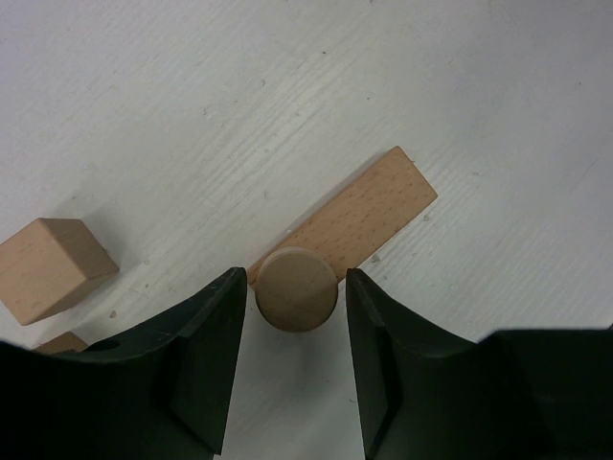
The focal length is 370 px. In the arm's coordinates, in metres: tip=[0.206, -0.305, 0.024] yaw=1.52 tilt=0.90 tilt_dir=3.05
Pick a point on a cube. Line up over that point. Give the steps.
Cube: at (54, 263)
Where the gripper would land: (292, 294)
Gap right in the image ≈ -0.090 m
Gap up in the image ≈ 0.011 m
Image right, in the arm's axes = (cos(yaw), sin(yaw)) = (cos(1.52), sin(1.52)) = (0.051, 0.999)
Image up, in the arm's axes = (-sin(yaw), cos(yaw)) = (-0.999, 0.051)
Move = gap right · image right + gap up · image up = -0.090 · (0.051, 0.999) + 0.011 · (-0.999, 0.051) = (-0.016, -0.089) m
Goal = tip + move = (0.206, -0.305) + (-0.016, -0.089) = (0.190, -0.394) m
Distance to move = √((-0.016)² + (-0.089)²) = 0.090 m
Lined up already (within 0.02 m)? 0.090 ≥ 0.02, so no
